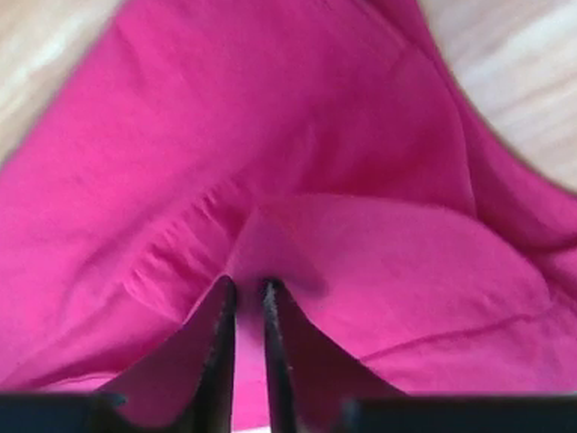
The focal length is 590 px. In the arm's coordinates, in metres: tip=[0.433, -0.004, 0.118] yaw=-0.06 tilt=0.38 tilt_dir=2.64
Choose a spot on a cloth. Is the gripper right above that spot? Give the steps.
Cloth: at (265, 119)
Where the gripper would land: (336, 109)
Gap right in the image ≈ -0.027 m
Gap up in the image ≈ -0.011 m
Image right, in the arm's axes = (cos(yaw), sin(yaw)) = (cos(-0.06), sin(-0.06)) = (0.998, -0.060)
Image up, in the arm's axes = (-sin(yaw), cos(yaw)) = (0.060, 0.998)
Move = gap right * image right + gap up * image up = -0.027 * (0.998, -0.060) + (-0.011) * (0.060, 0.998) = (-0.028, -0.009) m
Target = tip + move = (0.433, -0.004) + (-0.028, -0.009) = (0.405, -0.013) m
Distance to move = sqrt((-0.028)^2 + (-0.009)^2) = 0.029 m
Lined up (within 0.02 m)? 0.029 >= 0.02, so no
